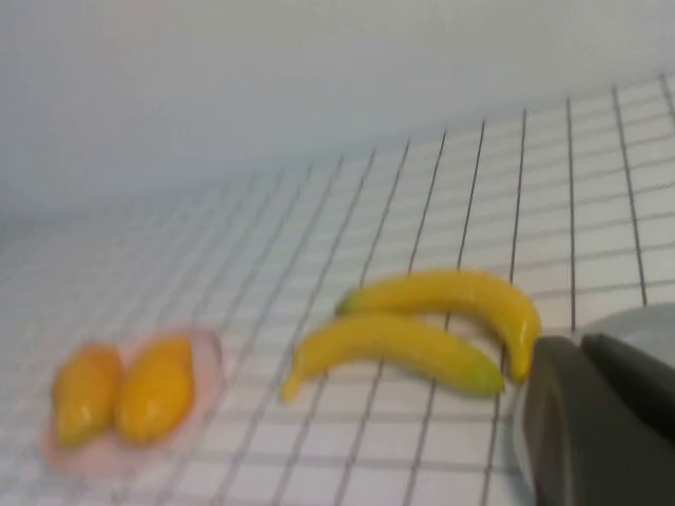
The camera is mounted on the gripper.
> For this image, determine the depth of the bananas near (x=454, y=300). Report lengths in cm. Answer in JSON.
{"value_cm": 50}
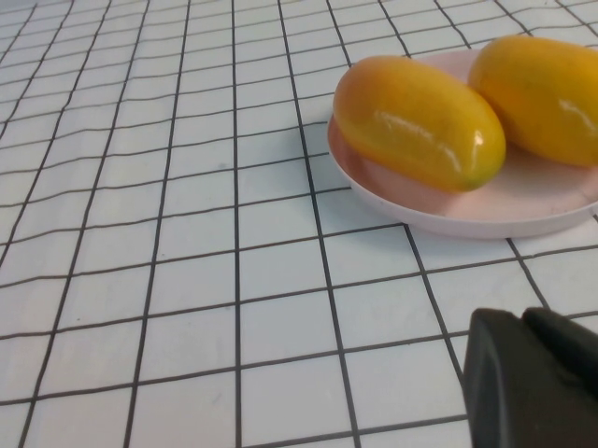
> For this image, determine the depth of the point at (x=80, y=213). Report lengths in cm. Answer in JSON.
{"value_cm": 37}
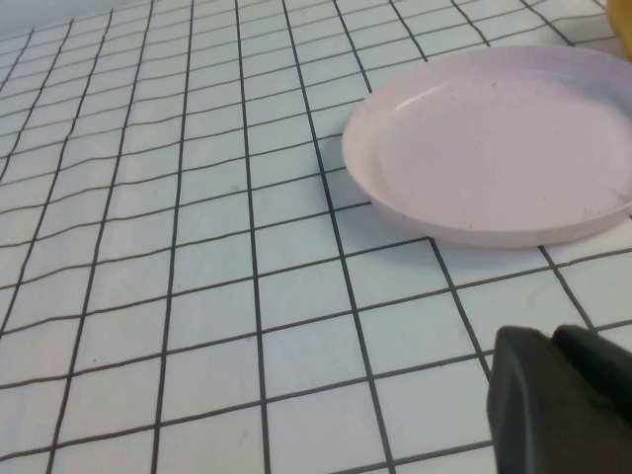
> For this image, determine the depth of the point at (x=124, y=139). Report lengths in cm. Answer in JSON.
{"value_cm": 46}
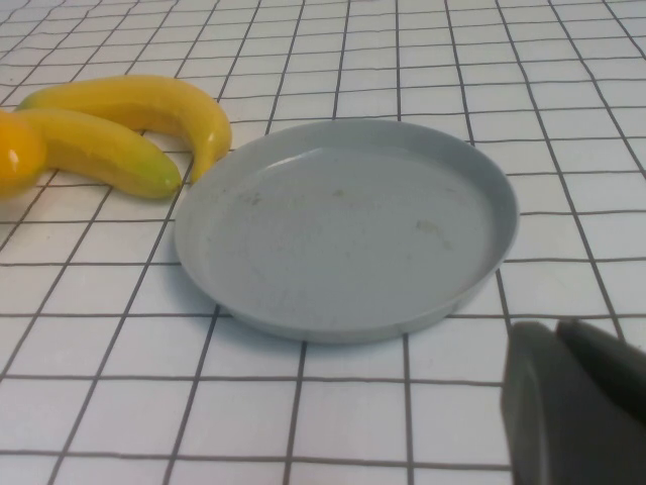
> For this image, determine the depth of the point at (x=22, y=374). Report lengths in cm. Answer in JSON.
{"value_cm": 30}
